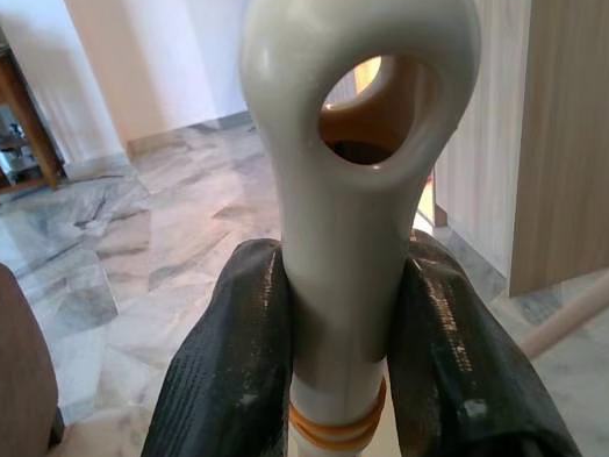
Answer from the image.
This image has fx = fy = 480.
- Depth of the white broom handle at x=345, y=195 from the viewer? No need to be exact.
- Its depth is about 6 cm.
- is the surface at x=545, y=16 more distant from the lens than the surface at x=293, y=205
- yes
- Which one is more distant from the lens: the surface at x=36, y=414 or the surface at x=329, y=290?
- My answer is the surface at x=36, y=414.
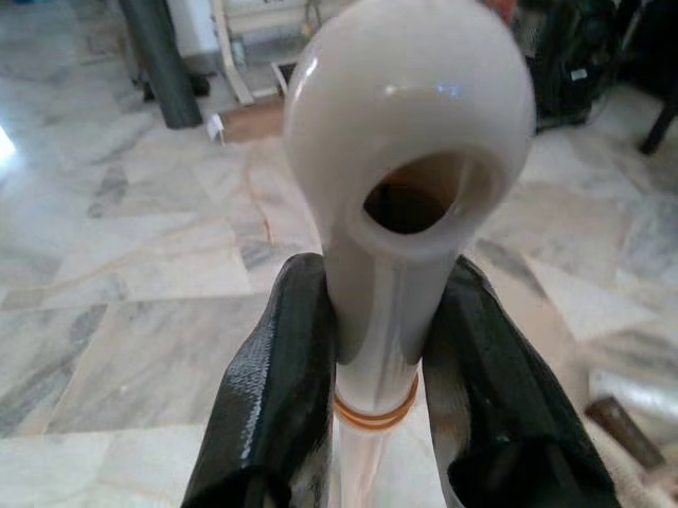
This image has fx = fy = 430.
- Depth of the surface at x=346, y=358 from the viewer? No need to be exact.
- Its depth is about 9 cm.
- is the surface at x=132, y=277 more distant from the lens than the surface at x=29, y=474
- yes
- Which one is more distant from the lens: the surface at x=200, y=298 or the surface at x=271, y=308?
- My answer is the surface at x=200, y=298.
